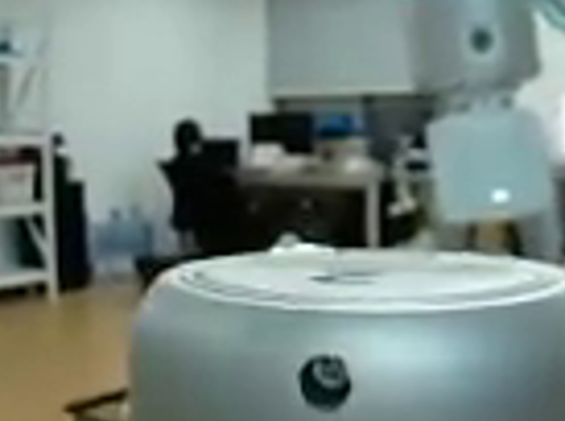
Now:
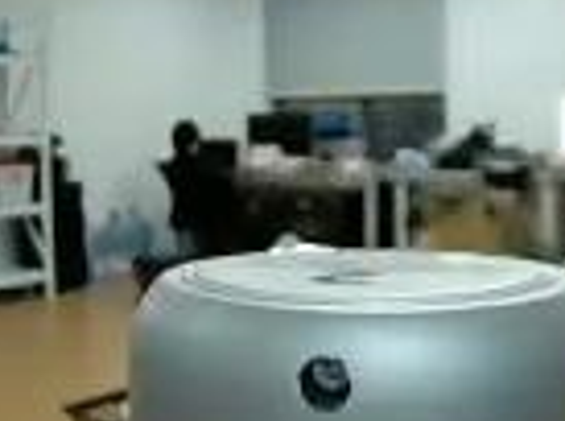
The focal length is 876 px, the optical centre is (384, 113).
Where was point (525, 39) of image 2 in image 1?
hidden
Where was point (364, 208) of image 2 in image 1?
[366, 207]
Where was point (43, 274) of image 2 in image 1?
[45, 274]
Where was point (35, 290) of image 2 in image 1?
[36, 290]
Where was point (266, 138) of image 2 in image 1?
[267, 137]
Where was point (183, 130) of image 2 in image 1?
[185, 129]
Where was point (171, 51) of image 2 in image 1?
[173, 51]
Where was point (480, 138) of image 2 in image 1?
hidden
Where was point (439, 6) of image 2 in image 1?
hidden
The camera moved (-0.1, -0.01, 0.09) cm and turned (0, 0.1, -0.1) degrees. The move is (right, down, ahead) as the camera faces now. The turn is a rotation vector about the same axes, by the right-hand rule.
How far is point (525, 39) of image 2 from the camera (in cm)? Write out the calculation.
Match in image 1: hidden, so can't triangulate
Estimated depth ≈ 551.2 cm
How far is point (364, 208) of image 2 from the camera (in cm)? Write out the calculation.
Match in image 1: (366, 207)
Lens distortion: small
Without the rotation = (366, 207) rotated by (0, -0.1, 0.1) degrees = (364, 207)
Disparity in y = 207 - 208 = -1 px, too small to triangulate
Estimated depth ≈ 568.4 cm
